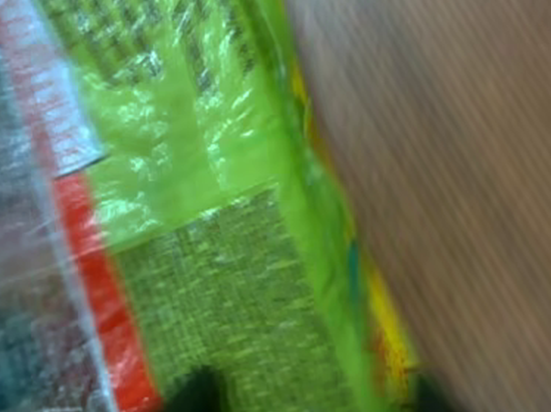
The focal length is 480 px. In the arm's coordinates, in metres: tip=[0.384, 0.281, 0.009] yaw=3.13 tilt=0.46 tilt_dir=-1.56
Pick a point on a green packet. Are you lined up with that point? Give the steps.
Green packet: at (142, 36)
Spot straight below the gripper: (308, 388)
Gap right in the picture ≈ -0.034 m
Gap up in the picture ≈ 0.071 m
Picture right, in the arm's axes = (cos(yaw), sin(yaw)) = (cos(3.13), sin(3.13)) = (-1.000, 0.012)
Picture up, in the arm's axes = (-sin(yaw), cos(yaw)) = (-0.012, -1.000)
Move = gap right × picture right + gap up × picture up = -0.034 × (-1.000, 0.012) + 0.071 × (-0.012, -1.000) = (0.033, -0.071) m
Target = tip + move = (0.384, 0.281) + (0.033, -0.071) = (0.417, 0.210) m
Distance to move = √(0.033² + (-0.071)²) = 0.078 m
Lined up (within 0.02 m)? 0.078 ≥ 0.02, so no
